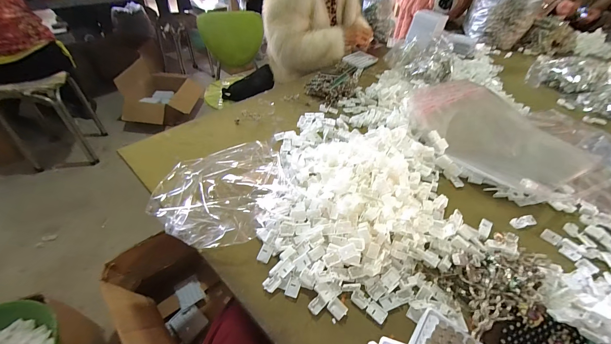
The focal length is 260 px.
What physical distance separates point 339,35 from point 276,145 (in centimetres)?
62.0

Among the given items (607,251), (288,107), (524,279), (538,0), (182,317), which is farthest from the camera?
(538,0)

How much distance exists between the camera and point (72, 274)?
3.858 ft

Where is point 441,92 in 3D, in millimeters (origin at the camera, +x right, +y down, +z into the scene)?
(389, -226, 756)

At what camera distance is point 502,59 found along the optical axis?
4.115ft

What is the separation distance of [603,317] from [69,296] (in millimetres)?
1652

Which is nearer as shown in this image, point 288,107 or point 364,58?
point 288,107

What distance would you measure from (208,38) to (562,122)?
1.585m

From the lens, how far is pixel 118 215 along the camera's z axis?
1.288 meters

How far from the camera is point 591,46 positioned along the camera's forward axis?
1379 millimetres

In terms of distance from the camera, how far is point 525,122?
753 millimetres

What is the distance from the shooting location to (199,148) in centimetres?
65.0

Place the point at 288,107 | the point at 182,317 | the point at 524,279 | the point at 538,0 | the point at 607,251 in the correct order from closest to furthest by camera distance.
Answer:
the point at 524,279
the point at 607,251
the point at 288,107
the point at 182,317
the point at 538,0

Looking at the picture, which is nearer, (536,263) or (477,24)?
(536,263)

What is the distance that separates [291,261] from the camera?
42.7 centimetres

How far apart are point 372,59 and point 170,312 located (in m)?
1.286

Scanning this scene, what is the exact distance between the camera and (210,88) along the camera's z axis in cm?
137.1

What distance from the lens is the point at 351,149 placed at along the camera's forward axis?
0.598m

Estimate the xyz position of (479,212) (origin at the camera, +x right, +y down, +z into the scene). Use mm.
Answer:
(366, 85, 556)

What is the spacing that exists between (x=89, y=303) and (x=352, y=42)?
151.2 cm

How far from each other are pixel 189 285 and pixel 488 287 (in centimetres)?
103.9

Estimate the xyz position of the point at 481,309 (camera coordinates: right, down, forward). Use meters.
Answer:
(0.259, 0.203, 0.391)

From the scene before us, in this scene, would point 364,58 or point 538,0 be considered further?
point 538,0
